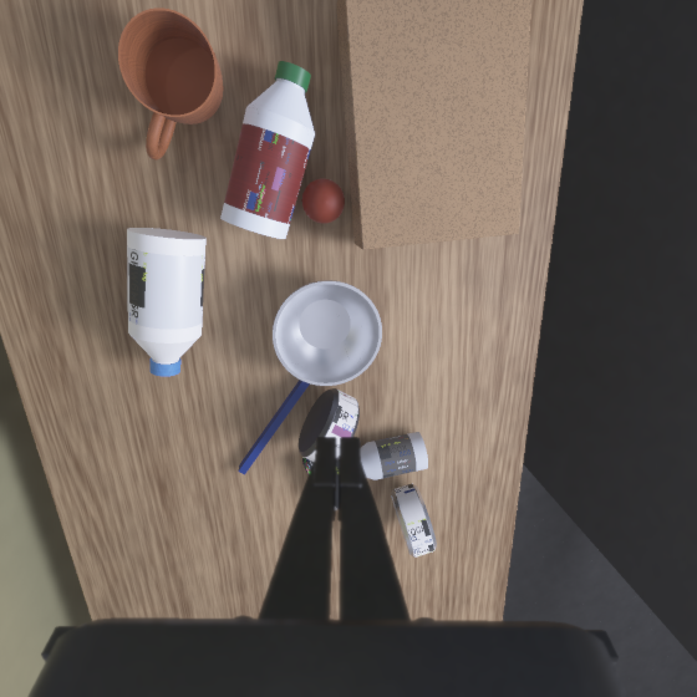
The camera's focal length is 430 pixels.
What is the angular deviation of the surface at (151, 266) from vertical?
About 81°.

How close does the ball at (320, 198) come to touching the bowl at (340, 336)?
About 5.7 cm.

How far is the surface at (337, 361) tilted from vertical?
About 41°.

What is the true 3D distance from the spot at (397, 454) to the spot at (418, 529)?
About 9.2 cm.

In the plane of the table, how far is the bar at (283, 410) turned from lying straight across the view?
About 55°.

